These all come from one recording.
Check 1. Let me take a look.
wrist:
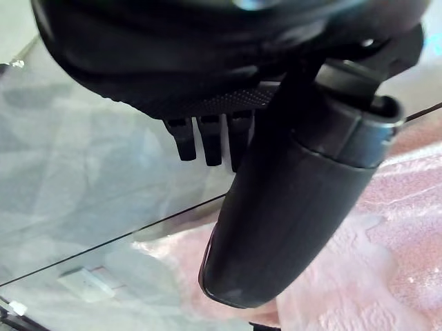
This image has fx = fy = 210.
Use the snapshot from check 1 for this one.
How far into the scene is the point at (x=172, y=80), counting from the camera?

It's 6.2 cm away.

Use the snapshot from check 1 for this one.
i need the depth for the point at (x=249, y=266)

Somewhere near 7.0 cm.

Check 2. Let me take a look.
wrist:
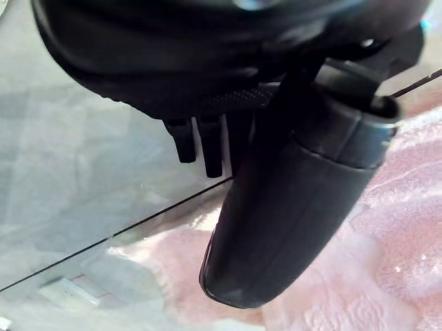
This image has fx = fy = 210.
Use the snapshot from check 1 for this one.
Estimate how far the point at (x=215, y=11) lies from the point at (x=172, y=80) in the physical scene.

Estimated: 2.3 cm.

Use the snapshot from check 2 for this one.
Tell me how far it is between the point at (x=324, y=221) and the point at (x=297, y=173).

roughly 1.9 cm

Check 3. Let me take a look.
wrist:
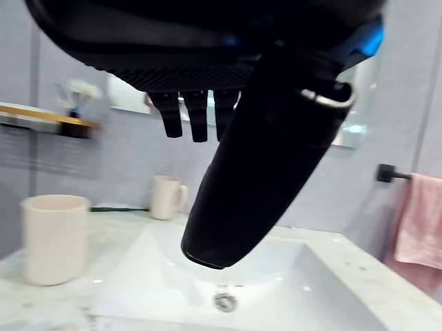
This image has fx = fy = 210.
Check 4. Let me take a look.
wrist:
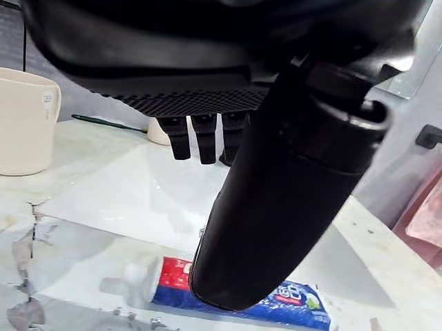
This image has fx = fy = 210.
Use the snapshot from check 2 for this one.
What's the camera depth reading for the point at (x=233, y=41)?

Roughly 5.1 cm.

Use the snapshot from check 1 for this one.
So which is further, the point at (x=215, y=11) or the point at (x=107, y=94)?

The point at (x=107, y=94) is further.

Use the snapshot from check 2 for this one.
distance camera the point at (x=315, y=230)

6.5 cm or so.

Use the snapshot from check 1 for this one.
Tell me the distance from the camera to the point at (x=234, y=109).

8.0 cm from the camera.

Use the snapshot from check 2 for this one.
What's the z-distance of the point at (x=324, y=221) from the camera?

Looks like 6.3 cm.

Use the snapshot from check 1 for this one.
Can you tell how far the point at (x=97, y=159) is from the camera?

I'd estimate 24.1 cm.

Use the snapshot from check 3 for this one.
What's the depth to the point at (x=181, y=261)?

It's about 52.6 cm away.

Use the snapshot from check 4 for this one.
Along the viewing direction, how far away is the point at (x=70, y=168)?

Depth: 31.9 cm.

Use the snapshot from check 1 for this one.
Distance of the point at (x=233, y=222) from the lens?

Around 6.7 cm.

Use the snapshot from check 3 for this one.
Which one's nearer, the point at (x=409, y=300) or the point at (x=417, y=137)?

That's the point at (x=409, y=300).

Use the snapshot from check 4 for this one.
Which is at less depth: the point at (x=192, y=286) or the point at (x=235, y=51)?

The point at (x=235, y=51) is the nearer one.

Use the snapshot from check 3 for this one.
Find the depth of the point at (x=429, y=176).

Somewhere near 69.6 cm.

